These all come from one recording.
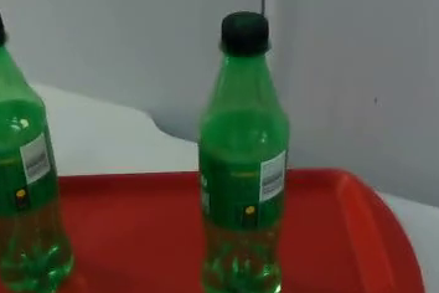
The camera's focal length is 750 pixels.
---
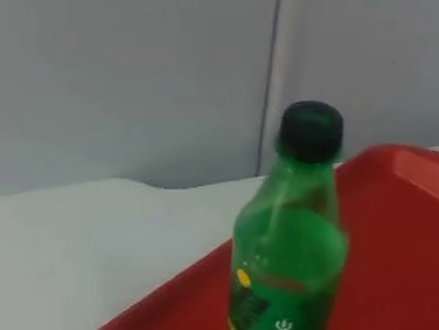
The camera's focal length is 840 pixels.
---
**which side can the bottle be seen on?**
Right.

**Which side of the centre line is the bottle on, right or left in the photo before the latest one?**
Left.

